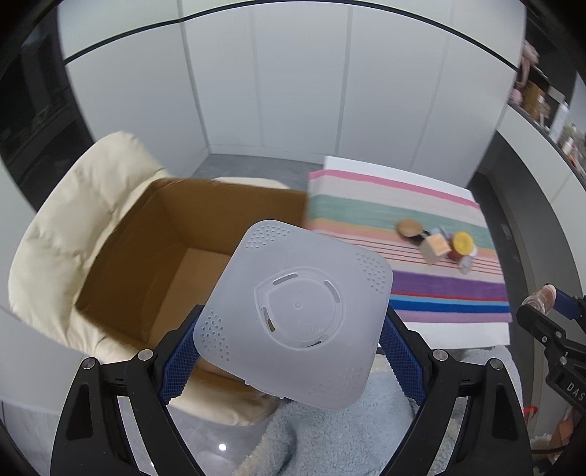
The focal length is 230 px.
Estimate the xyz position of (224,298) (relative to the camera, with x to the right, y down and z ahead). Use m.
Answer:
(-0.030, 0.023, 0.096)

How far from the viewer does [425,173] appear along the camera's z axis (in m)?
1.18

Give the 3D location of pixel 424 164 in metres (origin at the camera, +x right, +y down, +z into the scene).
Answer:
(0.808, -0.503, 1.124)

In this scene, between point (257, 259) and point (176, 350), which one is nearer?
point (176, 350)

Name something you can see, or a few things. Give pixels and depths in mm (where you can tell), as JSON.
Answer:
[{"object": "desk", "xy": [468, 333], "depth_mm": 349}, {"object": "cream cushion", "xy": [73, 234]}, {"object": "tan cube", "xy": [435, 248], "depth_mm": 419}, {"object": "striped cloth", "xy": [375, 210], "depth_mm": 535}, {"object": "yellow-lidded jar", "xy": [462, 242], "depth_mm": 400}, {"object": "translucent white square container", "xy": [296, 311], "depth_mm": 93}]

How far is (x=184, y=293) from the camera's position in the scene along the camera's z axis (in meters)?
0.45

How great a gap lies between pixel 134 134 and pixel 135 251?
820 mm

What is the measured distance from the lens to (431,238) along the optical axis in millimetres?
433

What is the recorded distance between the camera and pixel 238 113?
3.821 feet

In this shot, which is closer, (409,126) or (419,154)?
(409,126)

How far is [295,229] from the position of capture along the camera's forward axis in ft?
0.37

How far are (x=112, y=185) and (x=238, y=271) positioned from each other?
514 mm

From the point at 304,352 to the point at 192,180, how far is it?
0.35 metres

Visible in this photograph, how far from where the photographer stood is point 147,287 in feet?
1.30

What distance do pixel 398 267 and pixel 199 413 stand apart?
0.46 metres

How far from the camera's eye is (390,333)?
0.301 ft

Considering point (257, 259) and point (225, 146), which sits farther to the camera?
point (225, 146)

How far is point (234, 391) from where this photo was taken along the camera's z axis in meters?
0.29
